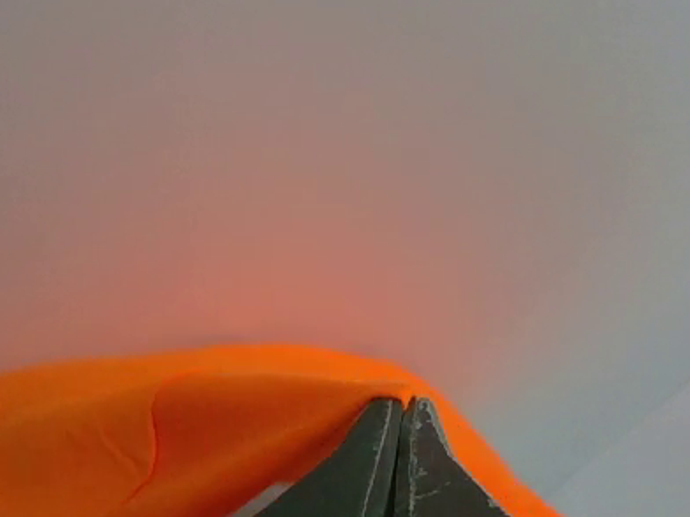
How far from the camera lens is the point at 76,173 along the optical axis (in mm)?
343

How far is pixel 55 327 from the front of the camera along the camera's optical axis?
0.406 meters

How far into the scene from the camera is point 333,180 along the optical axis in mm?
398

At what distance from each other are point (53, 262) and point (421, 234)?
216 millimetres

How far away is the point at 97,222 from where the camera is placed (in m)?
0.366

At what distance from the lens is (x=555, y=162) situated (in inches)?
17.79

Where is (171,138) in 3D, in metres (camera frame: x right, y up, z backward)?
(-0.081, 0.057, -0.345)

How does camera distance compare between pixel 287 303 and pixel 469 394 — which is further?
pixel 469 394

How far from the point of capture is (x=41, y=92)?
0.310 metres

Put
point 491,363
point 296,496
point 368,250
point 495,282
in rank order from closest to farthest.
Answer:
point 296,496 < point 368,250 < point 495,282 < point 491,363

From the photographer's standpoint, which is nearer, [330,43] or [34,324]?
[330,43]

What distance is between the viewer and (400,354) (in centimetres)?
55.0

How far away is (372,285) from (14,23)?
10.28 inches

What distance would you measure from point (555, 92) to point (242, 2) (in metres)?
0.196

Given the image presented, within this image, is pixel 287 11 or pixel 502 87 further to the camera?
pixel 502 87

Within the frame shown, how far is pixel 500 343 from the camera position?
1.966 ft

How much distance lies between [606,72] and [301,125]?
19.4 cm

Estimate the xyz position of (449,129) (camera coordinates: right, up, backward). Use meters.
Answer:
(0.061, 0.075, -0.399)

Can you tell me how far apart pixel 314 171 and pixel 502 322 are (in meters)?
0.262

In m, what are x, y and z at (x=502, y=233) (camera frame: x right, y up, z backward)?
(0.114, 0.018, -0.486)

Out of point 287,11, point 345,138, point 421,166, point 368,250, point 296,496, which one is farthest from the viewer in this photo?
point 368,250

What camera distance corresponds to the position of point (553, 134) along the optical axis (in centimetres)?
43.3

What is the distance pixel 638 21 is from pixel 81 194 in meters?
0.319
